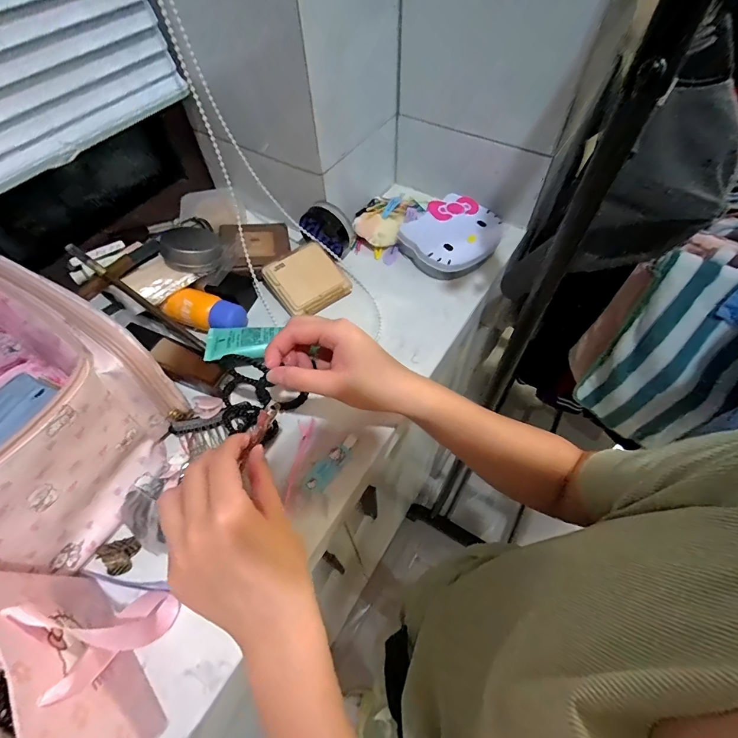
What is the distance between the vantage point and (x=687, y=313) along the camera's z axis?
21.83 inches

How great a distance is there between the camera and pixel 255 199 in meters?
0.51

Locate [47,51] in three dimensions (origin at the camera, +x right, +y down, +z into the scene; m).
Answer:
(-0.321, -0.316, 0.384)

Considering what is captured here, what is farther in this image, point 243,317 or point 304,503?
point 243,317

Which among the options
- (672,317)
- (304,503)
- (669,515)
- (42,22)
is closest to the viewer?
(669,515)

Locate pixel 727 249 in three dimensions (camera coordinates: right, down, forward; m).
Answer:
(0.493, -0.164, 0.530)

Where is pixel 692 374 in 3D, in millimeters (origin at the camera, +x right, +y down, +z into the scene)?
(508, 8, 605)

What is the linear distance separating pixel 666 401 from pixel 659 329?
0.15 metres

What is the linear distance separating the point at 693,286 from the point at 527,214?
0.25 m

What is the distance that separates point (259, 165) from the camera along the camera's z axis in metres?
0.47

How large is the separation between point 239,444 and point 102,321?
13.9cm

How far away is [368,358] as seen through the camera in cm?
29.4

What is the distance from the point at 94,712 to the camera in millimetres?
207

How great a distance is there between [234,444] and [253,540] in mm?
64

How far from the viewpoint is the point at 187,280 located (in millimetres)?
407

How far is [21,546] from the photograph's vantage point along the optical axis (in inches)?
9.78

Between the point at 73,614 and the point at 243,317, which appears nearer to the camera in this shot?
the point at 73,614

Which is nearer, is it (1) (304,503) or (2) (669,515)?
(2) (669,515)

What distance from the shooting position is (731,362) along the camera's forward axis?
572 mm

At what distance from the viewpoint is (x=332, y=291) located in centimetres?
43.5

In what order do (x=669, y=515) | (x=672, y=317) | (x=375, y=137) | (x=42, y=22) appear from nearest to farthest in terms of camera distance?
(x=669, y=515), (x=42, y=22), (x=375, y=137), (x=672, y=317)

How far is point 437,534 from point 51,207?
1226mm

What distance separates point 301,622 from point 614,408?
0.71 meters
